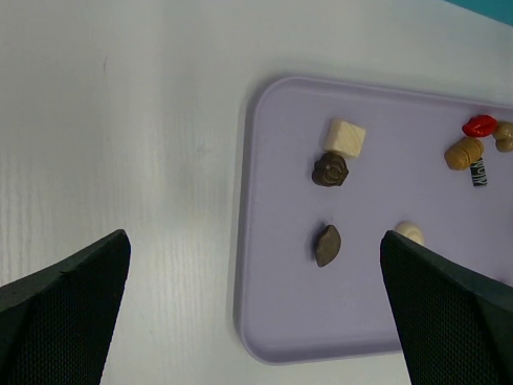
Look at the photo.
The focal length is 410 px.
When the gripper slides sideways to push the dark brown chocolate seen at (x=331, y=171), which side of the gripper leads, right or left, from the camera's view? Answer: Right
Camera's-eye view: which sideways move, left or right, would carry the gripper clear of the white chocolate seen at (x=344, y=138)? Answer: Left
